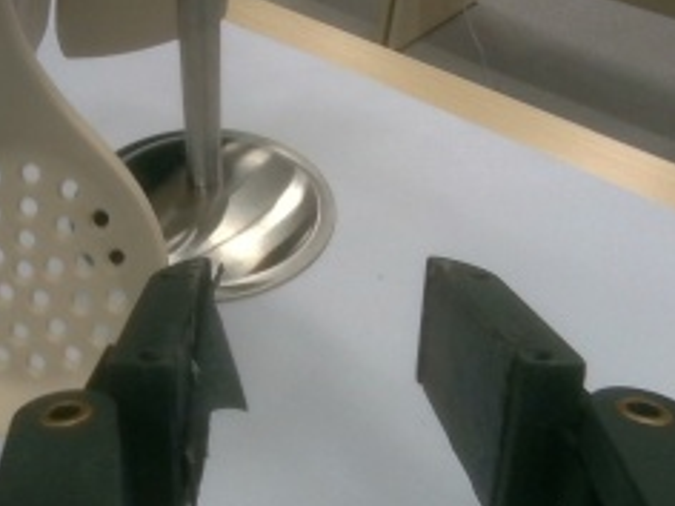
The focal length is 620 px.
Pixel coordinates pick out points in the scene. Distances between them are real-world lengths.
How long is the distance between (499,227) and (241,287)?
15.6 centimetres

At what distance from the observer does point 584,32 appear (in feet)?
7.201

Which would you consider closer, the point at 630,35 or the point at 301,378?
the point at 301,378

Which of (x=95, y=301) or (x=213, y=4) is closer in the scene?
(x=95, y=301)

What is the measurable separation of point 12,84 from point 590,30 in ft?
7.782

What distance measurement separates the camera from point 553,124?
501 mm

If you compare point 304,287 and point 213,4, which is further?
point 304,287

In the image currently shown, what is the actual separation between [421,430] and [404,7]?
177.9 cm

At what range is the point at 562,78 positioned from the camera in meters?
1.962

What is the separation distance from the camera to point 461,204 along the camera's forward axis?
0.378 metres

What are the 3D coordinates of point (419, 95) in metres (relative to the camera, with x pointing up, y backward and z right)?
(0.125, -0.508, 0.063)

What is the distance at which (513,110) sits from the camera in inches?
20.03

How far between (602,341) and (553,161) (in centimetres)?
14.6

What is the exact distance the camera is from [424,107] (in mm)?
447

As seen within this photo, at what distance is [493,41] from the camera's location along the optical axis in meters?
2.084

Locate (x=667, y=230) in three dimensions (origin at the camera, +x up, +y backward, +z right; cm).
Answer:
(1.3, -38.8, 19.1)

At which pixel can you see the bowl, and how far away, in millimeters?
(7, 290), 181 millimeters

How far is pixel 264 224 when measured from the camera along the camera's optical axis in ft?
1.087
